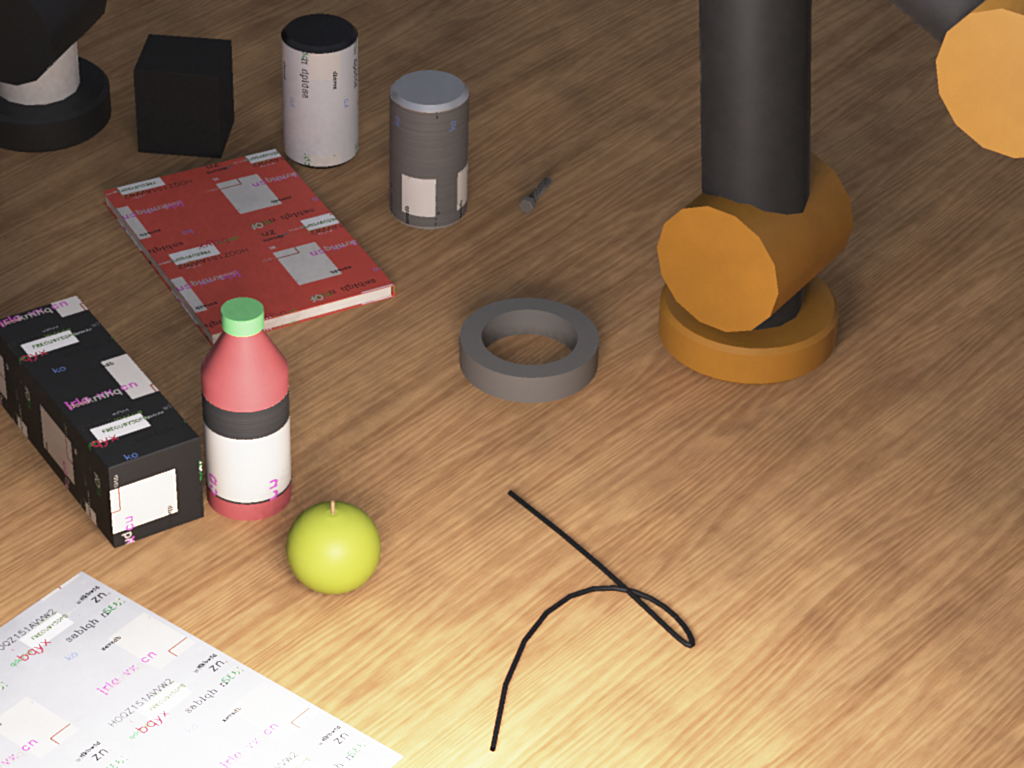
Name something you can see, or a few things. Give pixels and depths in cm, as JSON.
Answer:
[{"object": "bolt", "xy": [534, 196], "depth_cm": 234.9}, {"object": "box", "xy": [184, 96], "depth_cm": 236.8}]

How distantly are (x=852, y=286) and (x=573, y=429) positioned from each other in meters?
0.31

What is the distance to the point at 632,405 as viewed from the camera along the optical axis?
2124 millimetres

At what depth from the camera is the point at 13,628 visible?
1894 mm

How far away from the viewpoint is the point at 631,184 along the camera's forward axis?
93.96 inches

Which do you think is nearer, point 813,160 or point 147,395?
point 147,395

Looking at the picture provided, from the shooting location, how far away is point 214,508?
2004 millimetres

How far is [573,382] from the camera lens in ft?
6.98

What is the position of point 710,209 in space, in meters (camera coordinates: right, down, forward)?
(0.151, -0.133, 2.084)

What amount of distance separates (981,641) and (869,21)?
0.90 metres

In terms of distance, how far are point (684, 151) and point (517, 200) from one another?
0.17 m

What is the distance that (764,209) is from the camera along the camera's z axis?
6.850ft

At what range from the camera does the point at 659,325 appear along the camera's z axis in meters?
2.19

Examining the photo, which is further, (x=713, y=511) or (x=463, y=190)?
(x=463, y=190)

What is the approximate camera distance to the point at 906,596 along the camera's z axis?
1.95m

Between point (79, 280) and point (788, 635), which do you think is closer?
point (788, 635)

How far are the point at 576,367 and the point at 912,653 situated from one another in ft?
1.24

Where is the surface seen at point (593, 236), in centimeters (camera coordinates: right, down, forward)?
(6.9, -12.5, 231.8)
